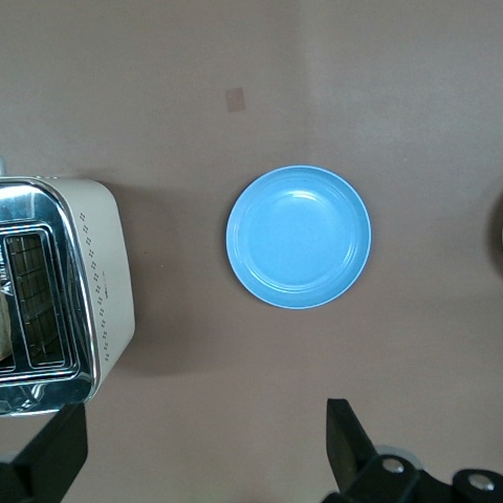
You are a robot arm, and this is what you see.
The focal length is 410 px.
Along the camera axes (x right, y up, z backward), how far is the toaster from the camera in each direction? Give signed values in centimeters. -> (-18.1, 2.2, -39.4)
